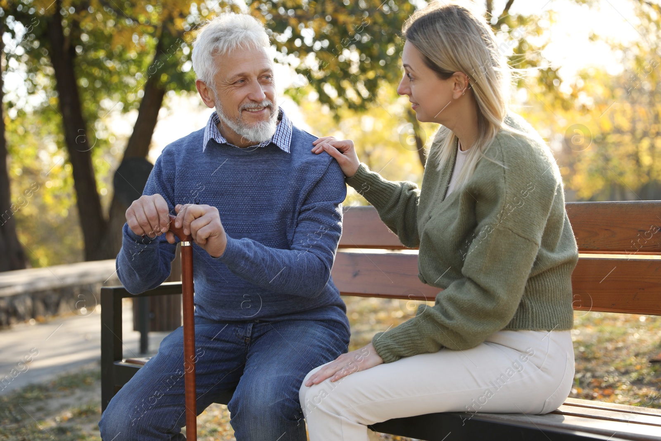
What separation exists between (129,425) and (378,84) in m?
6.25

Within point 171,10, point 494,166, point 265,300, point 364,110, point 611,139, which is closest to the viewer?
point 494,166

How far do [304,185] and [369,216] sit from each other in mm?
736

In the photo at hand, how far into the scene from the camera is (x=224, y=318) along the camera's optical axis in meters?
2.44

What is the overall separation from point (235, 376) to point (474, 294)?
104 centimetres

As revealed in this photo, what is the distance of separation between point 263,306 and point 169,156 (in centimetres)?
76

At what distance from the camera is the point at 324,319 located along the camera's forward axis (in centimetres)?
240

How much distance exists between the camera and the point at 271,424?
2.02 m

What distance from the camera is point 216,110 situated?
2.62 metres

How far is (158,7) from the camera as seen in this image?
745 cm

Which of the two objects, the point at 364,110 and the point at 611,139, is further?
the point at 611,139

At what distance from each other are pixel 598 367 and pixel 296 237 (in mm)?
2810

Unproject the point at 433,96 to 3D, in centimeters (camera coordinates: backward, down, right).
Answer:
(-210, -41, 34)

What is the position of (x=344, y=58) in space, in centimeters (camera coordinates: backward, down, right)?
(-730, -186, 16)

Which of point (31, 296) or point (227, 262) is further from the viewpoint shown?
point (31, 296)

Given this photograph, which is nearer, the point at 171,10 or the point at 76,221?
the point at 171,10

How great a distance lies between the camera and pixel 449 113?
2.13 m

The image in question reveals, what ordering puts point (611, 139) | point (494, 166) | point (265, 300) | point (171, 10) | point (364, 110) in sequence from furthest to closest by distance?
point (611, 139) > point (364, 110) > point (171, 10) > point (265, 300) > point (494, 166)

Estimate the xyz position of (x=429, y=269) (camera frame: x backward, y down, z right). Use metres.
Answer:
(-2.17, 0.17, 0.34)

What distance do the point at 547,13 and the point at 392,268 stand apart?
221 inches

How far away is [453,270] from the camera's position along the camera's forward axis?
212 cm

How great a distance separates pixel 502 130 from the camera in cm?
200

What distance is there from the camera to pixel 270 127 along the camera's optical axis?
248cm
